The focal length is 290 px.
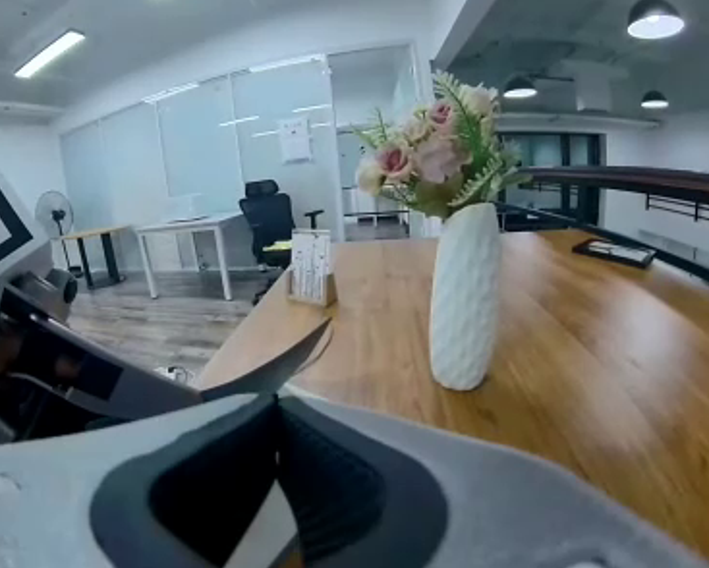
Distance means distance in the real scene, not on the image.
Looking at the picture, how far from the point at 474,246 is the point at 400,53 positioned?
3.513 m

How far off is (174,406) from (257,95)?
3.507 meters

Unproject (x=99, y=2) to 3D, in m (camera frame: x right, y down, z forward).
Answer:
(-2.502, -3.042, 1.477)

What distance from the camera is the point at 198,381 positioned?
350 millimetres

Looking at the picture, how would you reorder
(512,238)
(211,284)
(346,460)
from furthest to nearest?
(211,284) → (512,238) → (346,460)

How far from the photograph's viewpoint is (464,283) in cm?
29.3

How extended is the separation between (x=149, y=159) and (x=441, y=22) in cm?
368.8

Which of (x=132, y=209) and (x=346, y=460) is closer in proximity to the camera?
(x=346, y=460)

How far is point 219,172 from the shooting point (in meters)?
3.004

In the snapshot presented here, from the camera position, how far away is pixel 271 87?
2718 millimetres

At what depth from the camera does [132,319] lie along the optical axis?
2.136 meters

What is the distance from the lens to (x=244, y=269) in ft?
10.718

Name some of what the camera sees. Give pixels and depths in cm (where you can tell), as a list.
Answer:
- dark cover [279, 368]
- chair [267, 213]: 255.2 cm
- small box [313, 271]: 57.4 cm
- wooden counter [653, 402]

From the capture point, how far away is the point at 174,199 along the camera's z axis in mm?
2463

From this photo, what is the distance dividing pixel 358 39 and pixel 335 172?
1491mm

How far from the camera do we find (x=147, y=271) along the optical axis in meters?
2.557

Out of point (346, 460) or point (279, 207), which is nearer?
point (346, 460)

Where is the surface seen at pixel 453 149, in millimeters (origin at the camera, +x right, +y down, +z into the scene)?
(93, -117, 252)
